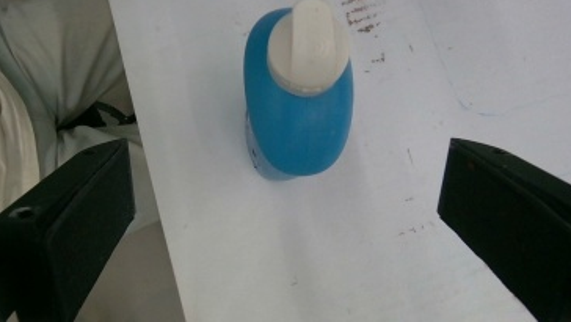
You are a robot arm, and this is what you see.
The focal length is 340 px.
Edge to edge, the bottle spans 0.049 meters.
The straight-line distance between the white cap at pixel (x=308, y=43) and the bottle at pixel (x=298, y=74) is 0.012 meters.
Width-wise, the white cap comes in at 0.032 meters.
